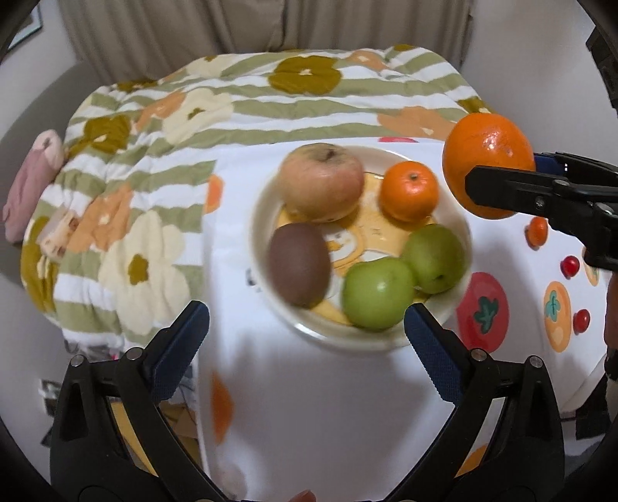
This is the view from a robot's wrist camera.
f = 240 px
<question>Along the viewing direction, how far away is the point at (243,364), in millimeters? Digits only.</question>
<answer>165</answer>
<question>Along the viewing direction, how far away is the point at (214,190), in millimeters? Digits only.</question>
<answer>252</answer>
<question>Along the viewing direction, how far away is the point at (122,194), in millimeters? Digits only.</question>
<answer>514</answer>
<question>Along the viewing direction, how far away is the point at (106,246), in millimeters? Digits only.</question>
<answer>422</answer>
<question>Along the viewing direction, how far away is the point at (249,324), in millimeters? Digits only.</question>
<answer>181</answer>
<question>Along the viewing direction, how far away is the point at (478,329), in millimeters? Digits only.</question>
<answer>169</answer>
